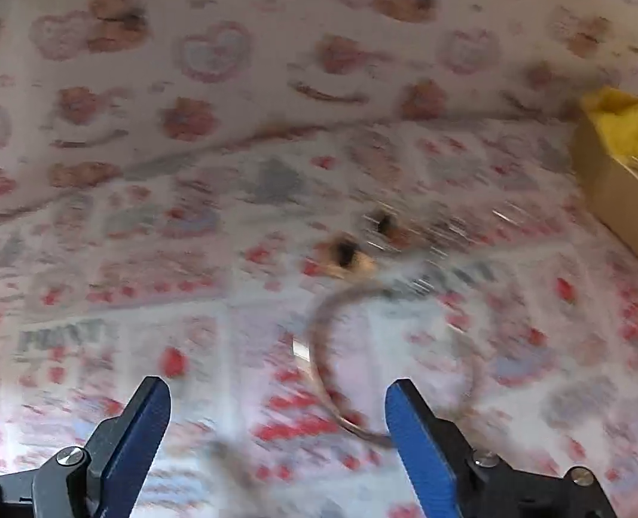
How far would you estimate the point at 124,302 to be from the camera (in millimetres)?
145

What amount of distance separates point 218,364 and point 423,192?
12.4 cm

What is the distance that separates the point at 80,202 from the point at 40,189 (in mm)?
33

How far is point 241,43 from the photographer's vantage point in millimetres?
145

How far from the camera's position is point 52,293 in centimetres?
14.9

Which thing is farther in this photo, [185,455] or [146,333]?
[146,333]

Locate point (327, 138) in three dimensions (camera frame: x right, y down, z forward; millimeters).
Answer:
(6, -66, 195)

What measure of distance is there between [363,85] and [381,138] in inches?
1.24

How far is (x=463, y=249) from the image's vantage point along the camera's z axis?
158 millimetres

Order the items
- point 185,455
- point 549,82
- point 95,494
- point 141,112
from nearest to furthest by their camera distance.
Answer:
point 95,494, point 185,455, point 141,112, point 549,82

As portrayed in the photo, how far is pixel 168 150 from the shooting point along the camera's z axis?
0.187 meters

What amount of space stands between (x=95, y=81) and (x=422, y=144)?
0.561ft

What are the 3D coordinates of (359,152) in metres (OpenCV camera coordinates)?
(0.022, -0.057, 0.190)

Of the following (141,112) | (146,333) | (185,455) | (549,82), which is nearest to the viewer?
(185,455)

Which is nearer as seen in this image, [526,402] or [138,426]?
[138,426]

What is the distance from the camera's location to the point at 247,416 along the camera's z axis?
0.401ft

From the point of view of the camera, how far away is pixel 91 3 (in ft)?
0.337

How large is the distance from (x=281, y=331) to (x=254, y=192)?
74mm

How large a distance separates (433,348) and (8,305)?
0.214 m

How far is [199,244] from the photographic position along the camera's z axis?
0.530 ft

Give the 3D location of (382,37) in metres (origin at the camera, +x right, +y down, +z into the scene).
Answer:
(0.034, -0.108, 0.155)

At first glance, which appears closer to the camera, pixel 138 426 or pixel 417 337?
pixel 138 426

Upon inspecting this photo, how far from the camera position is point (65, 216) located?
0.579ft
